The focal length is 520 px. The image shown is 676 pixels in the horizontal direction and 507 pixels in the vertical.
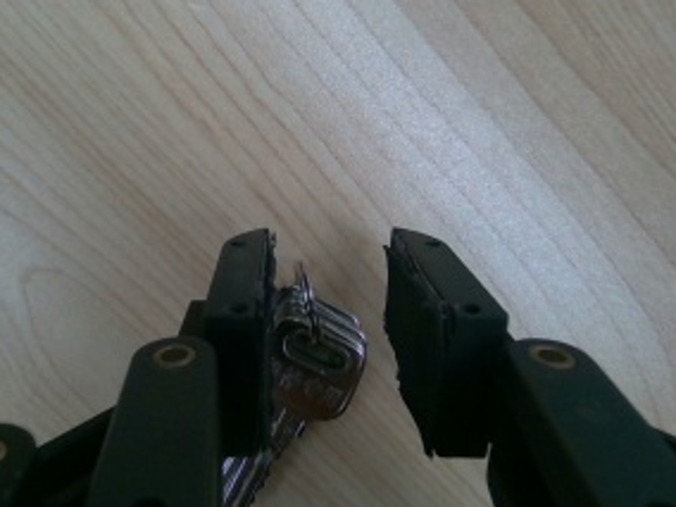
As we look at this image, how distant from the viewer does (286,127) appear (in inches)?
4.86

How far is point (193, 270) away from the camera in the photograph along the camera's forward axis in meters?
0.126

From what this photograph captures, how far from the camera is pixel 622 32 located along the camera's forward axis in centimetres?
12.6

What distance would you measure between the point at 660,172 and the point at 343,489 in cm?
11.0

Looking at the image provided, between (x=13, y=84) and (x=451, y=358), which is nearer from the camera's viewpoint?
(x=451, y=358)

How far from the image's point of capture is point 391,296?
10.1 cm

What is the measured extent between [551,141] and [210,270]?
88 mm

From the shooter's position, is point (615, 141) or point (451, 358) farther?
point (615, 141)

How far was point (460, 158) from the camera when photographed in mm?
127

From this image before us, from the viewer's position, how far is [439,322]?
7.6 cm

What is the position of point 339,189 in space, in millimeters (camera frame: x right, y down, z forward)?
(0, -16, 126)

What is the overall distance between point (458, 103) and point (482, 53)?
13 millimetres

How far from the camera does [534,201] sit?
129 mm

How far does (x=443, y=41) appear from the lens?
124 millimetres

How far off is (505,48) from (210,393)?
10.6 cm

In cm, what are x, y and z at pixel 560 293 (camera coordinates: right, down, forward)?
(5.4, 1.0, 13.2)

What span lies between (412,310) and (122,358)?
0.262ft

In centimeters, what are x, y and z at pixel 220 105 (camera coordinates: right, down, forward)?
(-2.9, -3.6, 12.2)

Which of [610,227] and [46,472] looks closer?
[46,472]

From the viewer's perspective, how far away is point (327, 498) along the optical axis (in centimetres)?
13.4

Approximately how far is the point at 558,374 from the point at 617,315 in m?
0.076
